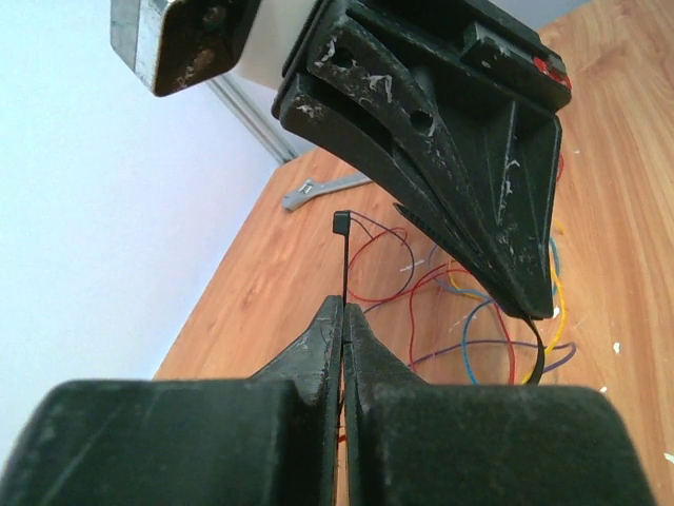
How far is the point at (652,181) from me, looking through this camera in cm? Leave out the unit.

28.3

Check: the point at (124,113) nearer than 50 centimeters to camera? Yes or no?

no

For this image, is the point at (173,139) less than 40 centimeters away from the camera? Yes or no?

no

